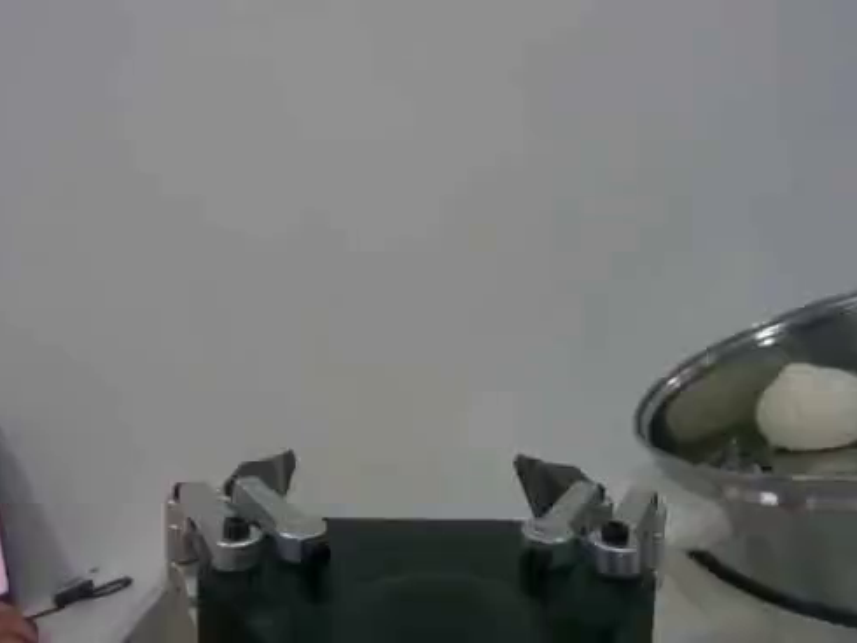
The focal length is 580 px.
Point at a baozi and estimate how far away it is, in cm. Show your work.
Pixel: (819, 406)
Opposite edges: (819, 366), (819, 449)
Size in the image = 449 - 366 = 83 px
True size ≈ 5.9 cm
Distance = focal length · true size / size in the image = 580 · 5.9 / 83 = 41.2 cm
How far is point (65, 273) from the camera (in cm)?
70.2
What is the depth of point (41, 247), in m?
0.703
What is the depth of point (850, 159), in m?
0.574
